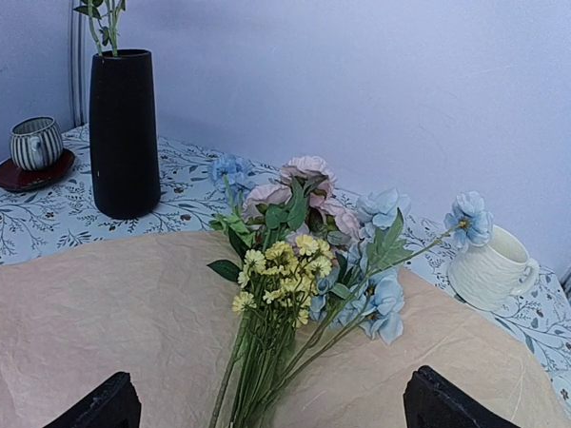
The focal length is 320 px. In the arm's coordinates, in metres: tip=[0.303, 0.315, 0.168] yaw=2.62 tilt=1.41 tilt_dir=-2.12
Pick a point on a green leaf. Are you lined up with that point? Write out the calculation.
Green leaf: pixel (225, 268)
Going straight down, the gripper lands: below the image
Gap right in the image ≈ -0.027 m
Gap up in the image ≈ 0.187 m
Image right, in the arm's axes = (cos(yaw), sin(yaw)) = (cos(2.62), sin(2.62)) = (-0.867, 0.498)
Image up, in the arm's axes = (-sin(yaw), cos(yaw)) = (-0.498, -0.867)
Move = gap right × image right + gap up × image up = -0.027 × (-0.867, 0.498) + 0.187 × (-0.498, -0.867) = (-0.070, -0.176) m
Target = tip + move = (0.303, 0.315) + (-0.070, -0.176) = (0.233, 0.139) m
Distance to move = √((-0.070)² + (-0.176)²) = 0.189 m
Lined up (within 0.02 m)? 0.189 ≥ 0.02, so no
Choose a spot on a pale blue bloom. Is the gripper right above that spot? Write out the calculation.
Pale blue bloom: pixel (470, 213)
Going straight down, the gripper lands: below the image
Gap right in the image ≈ 0.228 m
Gap up in the image ≈ 0.209 m
Image right, in the arm's axes = (cos(yaw), sin(yaw)) = (cos(2.62), sin(2.62)) = (-0.867, 0.498)
Image up, in the arm's axes = (-sin(yaw), cos(yaw)) = (-0.498, -0.867)
Move = gap right × image right + gap up × image up = 0.228 × (-0.867, 0.498) + 0.209 × (-0.498, -0.867) = (-0.302, -0.068) m
Target = tip + move = (0.303, 0.315) + (-0.302, -0.068) = (0.001, 0.247) m
Distance to move = √((-0.302)² + (-0.068)²) = 0.310 m
Lined up (within 0.02 m)? 0.310 ≥ 0.02, so no
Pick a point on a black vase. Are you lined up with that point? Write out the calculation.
Black vase: pixel (121, 104)
Going straight down, the gripper lands: below the image
Gap right in the image ≈ -0.166 m
Gap up in the image ≈ 0.298 m
Image right, in the arm's axes = (cos(yaw), sin(yaw)) = (cos(2.62), sin(2.62)) = (-0.867, 0.498)
Image up, in the arm's axes = (-sin(yaw), cos(yaw)) = (-0.498, -0.867)
Move = gap right × image right + gap up × image up = -0.166 × (-0.867, 0.498) + 0.298 × (-0.498, -0.867) = (-0.004, -0.341) m
Target = tip + move = (0.303, 0.315) + (-0.004, -0.341) = (0.299, -0.026) m
Distance to move = √((-0.004)² + (-0.341)²) = 0.341 m
Lined up (within 0.02 m)? 0.341 ≥ 0.02, so no
